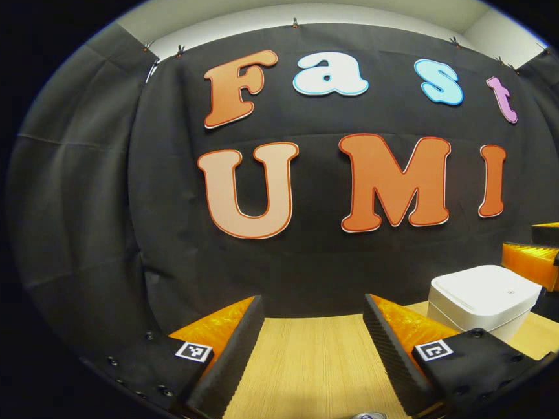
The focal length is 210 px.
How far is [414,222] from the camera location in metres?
0.48

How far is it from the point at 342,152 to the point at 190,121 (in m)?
0.51

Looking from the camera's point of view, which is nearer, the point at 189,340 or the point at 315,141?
the point at 189,340

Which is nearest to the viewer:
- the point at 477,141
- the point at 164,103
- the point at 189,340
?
the point at 189,340

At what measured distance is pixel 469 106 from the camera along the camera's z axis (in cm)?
38.1

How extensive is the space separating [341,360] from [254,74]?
0.96m

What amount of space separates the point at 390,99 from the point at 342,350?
80.9 cm

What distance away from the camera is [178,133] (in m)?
0.60

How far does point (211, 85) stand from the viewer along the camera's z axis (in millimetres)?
571

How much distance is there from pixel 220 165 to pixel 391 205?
19.57 inches

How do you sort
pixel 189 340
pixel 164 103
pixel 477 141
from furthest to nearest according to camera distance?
pixel 164 103 > pixel 477 141 > pixel 189 340

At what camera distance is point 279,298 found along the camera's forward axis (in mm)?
576

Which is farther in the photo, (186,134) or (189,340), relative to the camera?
(186,134)

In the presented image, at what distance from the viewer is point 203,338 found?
0.284 feet

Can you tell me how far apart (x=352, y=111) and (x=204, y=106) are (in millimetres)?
471

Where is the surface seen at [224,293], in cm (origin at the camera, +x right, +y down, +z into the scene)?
(-18.6, 30.1, 60.2)

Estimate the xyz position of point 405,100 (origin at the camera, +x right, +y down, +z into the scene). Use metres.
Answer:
(0.364, -0.382, 0.459)

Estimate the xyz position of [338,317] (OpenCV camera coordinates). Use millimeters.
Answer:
(175, 393, 559)

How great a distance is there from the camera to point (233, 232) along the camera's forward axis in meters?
0.58

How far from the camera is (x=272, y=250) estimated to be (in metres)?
0.57

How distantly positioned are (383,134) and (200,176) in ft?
1.82

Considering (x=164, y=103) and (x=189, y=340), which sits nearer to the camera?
(x=189, y=340)

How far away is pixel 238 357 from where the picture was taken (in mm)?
83
